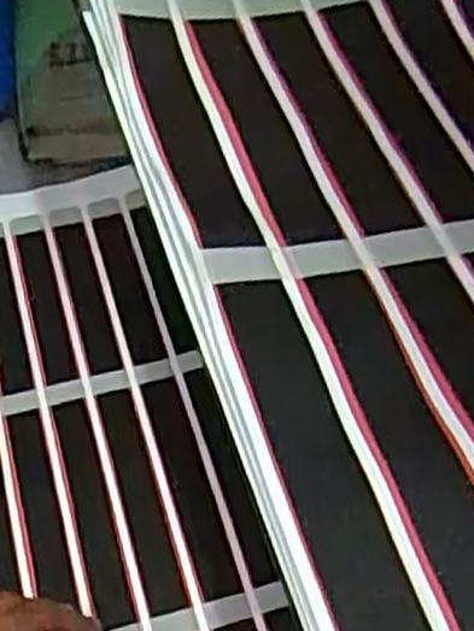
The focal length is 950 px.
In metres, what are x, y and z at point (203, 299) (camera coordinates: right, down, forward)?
(-0.013, -0.006, 0.367)

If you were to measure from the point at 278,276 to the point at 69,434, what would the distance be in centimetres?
38.9

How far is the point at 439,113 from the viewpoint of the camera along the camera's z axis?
47.4 centimetres

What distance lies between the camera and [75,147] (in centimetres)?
88.4

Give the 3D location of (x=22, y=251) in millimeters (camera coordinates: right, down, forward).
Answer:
(-192, -56, 859)

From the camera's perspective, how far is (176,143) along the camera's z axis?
0.537 m

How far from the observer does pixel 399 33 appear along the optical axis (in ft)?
1.659

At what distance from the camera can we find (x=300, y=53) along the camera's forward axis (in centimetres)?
50.6

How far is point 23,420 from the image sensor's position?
2.373ft

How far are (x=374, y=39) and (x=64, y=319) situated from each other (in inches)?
16.02

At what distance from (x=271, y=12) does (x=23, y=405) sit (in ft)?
1.184

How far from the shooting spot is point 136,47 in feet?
1.637

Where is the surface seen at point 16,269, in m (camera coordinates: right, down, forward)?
(-0.197, -0.040, 0.857)

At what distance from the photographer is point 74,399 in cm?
72.6

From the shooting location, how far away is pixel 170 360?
74.0cm

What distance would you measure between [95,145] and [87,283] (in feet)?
0.442

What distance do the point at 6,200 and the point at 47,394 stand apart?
22.9 cm

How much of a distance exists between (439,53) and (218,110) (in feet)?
0.386
